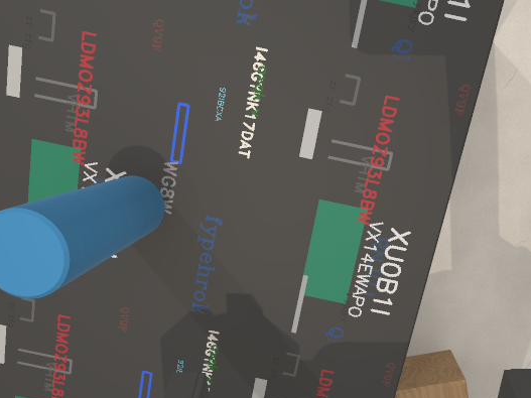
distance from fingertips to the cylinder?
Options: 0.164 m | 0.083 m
0.083 m

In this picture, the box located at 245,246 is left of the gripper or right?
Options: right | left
left

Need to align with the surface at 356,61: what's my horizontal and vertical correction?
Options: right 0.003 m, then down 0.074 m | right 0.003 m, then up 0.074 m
right 0.003 m, then up 0.074 m

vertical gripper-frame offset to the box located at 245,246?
up 0.015 m

